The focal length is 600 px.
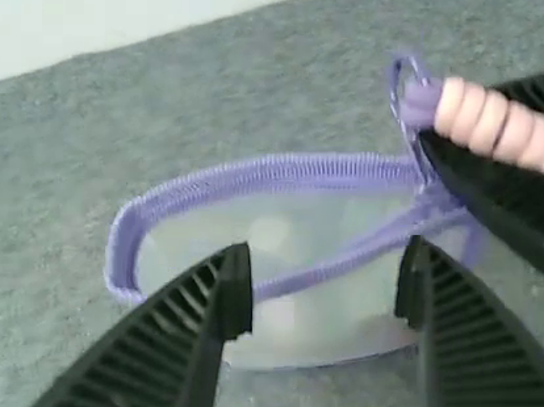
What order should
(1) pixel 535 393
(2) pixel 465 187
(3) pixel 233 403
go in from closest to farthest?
(1) pixel 535 393 → (2) pixel 465 187 → (3) pixel 233 403

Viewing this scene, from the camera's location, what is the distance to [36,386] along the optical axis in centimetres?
33.4

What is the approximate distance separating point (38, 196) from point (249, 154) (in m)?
0.13

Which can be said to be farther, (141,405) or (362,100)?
(362,100)

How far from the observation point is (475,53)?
16.25 inches

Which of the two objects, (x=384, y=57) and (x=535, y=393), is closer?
(x=535, y=393)

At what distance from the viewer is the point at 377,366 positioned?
33.2 cm

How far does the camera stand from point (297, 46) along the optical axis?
16.45 inches

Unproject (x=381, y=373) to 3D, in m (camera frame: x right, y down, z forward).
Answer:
(0.059, 0.091, 0.331)

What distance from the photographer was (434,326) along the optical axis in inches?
3.96

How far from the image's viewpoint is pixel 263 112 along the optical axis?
0.40m

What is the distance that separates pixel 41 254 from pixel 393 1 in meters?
0.30

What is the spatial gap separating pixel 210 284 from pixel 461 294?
0.05m

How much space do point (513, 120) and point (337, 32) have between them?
309 mm

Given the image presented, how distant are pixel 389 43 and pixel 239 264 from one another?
33.2cm

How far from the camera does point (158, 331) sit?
0.337 feet

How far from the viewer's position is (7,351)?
34.1 cm

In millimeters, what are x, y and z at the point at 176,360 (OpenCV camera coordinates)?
(-15, 24, 96)

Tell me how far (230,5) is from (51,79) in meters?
0.16

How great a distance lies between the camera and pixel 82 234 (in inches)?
14.49

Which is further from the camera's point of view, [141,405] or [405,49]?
[405,49]

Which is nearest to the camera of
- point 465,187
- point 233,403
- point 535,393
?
point 535,393

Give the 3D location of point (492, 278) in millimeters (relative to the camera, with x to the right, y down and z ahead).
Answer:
(127, 43, 348)
